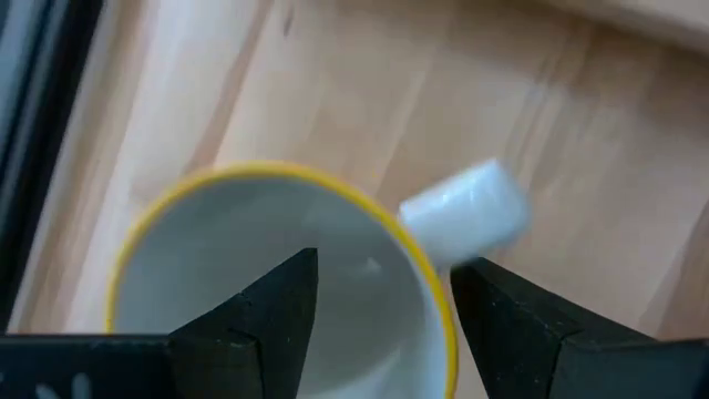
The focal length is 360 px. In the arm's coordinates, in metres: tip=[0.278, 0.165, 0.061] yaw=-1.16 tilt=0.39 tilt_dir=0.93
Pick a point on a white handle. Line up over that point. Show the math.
White handle: pixel (466, 216)
Where the gripper would land: (407, 239)
Gap right in the picture ≈ 0.021 m
Gap up in the picture ≈ 0.016 m
Picture right, in the arm's axes = (cos(yaw), sin(yaw)) = (cos(-1.16), sin(-1.16)) = (0.399, -0.917)
Picture up, in the arm's axes = (-sin(yaw), cos(yaw)) = (0.917, 0.399)
Move = gap right * picture right + gap up * picture up = 0.021 * (0.399, -0.917) + 0.016 * (0.917, 0.399) = (0.023, -0.013) m
Goal = tip + move = (0.278, 0.165) + (0.023, -0.013) = (0.301, 0.152) m
Distance to move = sqrt(0.023^2 + (-0.013)^2) = 0.026 m
Lined up before the move (within 0.02 m)? 0.026 >= 0.02, so no
